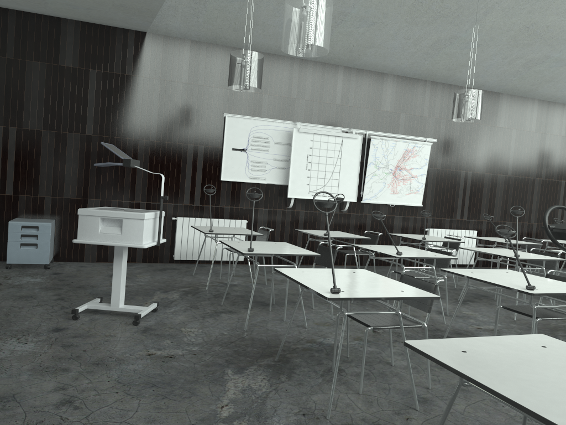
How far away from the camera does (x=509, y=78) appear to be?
8.52m

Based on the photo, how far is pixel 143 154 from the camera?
6.94 metres

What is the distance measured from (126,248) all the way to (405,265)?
564 centimetres

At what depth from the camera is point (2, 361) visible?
307 cm

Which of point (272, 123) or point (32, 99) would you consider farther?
point (272, 123)

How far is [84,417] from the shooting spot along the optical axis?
2.45 metres

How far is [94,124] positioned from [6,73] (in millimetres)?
1210

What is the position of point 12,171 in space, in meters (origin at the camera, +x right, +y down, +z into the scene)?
(-3.52, -0.54, 6.39)

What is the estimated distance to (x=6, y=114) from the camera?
6.34m

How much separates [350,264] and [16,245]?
4954 millimetres

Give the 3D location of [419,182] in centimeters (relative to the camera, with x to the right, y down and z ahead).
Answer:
(234, -51, 843)

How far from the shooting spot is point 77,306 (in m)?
4.47

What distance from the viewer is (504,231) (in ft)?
11.6

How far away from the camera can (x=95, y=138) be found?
6716 mm

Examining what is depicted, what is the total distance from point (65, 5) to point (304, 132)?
3595 mm

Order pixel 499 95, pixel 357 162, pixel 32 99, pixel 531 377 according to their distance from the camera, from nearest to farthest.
pixel 531 377 < pixel 32 99 < pixel 357 162 < pixel 499 95

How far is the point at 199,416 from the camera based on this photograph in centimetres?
254

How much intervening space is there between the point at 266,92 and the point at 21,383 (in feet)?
18.6

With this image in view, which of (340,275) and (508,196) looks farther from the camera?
(508,196)

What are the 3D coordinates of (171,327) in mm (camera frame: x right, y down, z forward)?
(-919, 946, 4023)

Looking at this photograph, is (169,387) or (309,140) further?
(309,140)

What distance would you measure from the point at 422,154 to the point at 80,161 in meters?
5.41

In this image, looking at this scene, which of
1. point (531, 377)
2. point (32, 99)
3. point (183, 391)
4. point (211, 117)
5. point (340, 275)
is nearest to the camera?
point (531, 377)
